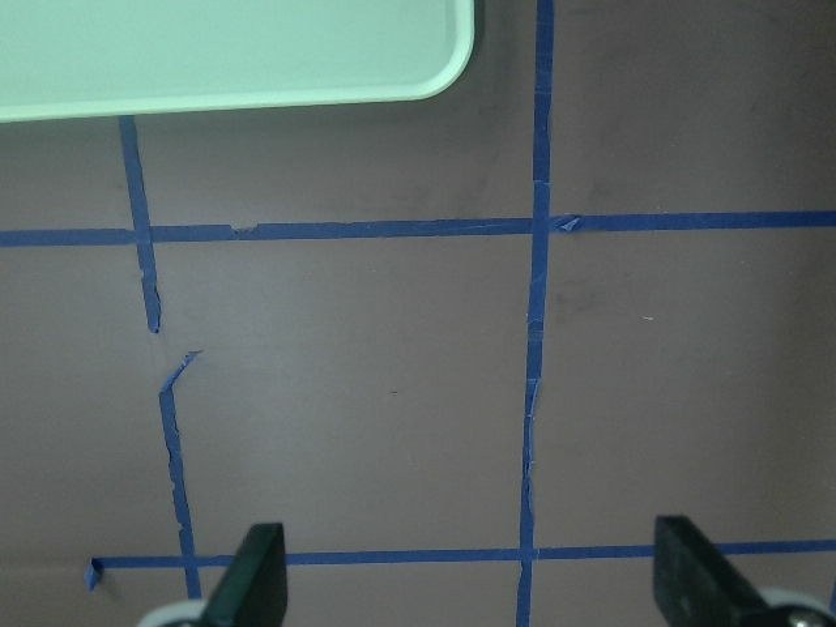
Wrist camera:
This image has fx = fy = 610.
Should the arm shift up or down, in the image from its camera, to be aimed at the mint-green tray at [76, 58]?
1) down 2) up
2
How big is the sideways gap from the hand to the mint-green tray, and which way?
1) left 0.209 metres 2) right 0.209 metres
1
How far must you still advance to be level with the mint-green tray?
1) 0.199 metres 2) 0.320 metres
1
